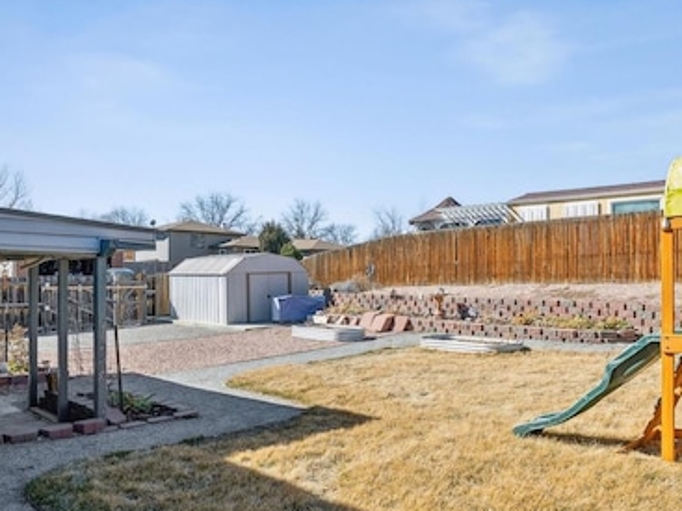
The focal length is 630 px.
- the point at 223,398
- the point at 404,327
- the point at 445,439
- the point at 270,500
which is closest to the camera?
the point at 270,500

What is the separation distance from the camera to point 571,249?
17.1 metres

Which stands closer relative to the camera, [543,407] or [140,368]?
[543,407]

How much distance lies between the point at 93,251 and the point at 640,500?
20.0 ft

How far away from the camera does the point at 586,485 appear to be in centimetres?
425

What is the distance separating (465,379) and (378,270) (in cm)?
1413

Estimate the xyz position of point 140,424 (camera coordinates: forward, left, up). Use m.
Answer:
(7.19, 2.14, -1.86)

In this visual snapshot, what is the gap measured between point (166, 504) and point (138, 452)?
167 centimetres

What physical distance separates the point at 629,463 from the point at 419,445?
1.83 meters

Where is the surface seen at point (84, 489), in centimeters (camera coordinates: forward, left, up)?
(491, 185, -174)

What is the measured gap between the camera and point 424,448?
17.9 ft

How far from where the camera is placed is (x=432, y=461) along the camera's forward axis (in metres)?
5.07

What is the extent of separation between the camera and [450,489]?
4387mm

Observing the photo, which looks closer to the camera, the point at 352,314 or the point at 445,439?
the point at 445,439

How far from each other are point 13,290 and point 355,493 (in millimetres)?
19645

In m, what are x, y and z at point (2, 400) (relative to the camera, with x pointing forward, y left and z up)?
(8.93, 4.34, -1.92)

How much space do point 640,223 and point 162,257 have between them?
2588 cm

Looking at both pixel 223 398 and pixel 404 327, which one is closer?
pixel 223 398

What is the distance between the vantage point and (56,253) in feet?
23.9

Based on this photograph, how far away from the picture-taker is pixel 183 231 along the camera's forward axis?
35.7m

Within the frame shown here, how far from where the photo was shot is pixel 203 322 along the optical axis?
2126 cm

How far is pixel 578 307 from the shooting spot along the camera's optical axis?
1452cm

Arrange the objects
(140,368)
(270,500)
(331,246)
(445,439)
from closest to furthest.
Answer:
(270,500) → (445,439) → (140,368) → (331,246)
